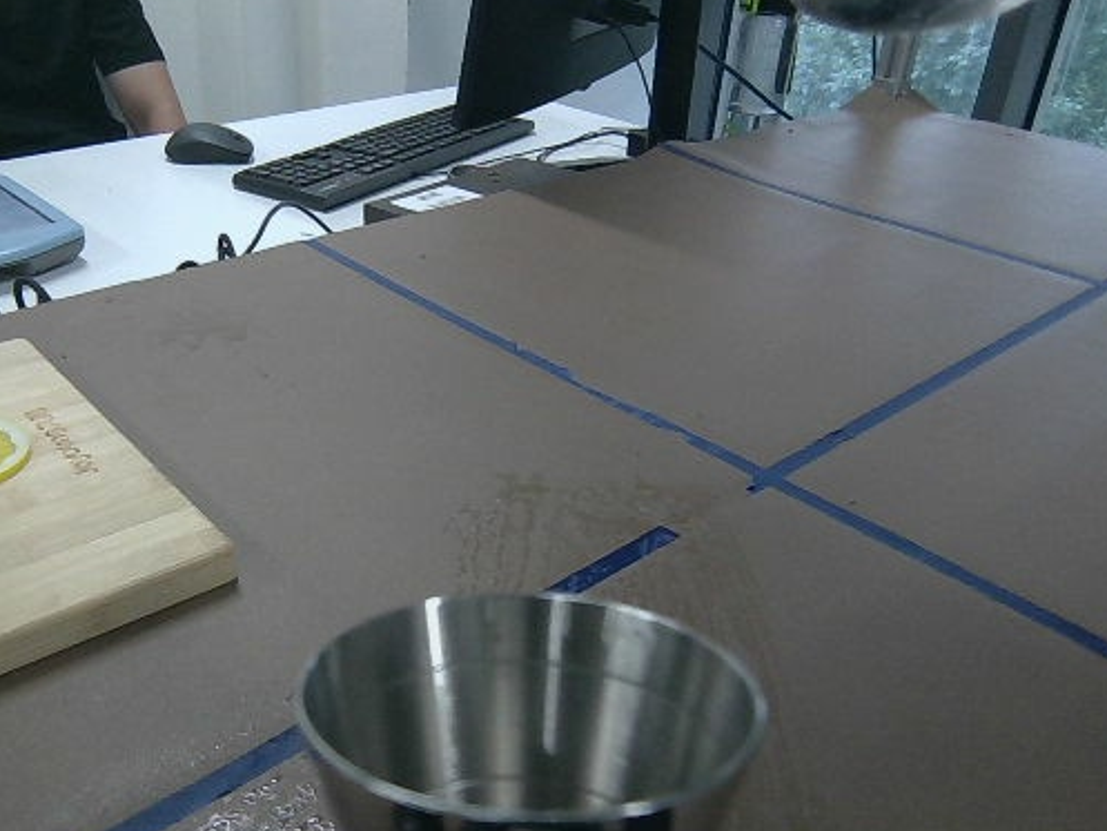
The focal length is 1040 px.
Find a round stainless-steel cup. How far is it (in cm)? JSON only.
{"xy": [531, 754], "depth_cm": 13.7}
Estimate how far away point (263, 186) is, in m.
1.160
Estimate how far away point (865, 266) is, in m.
0.736
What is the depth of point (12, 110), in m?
1.435
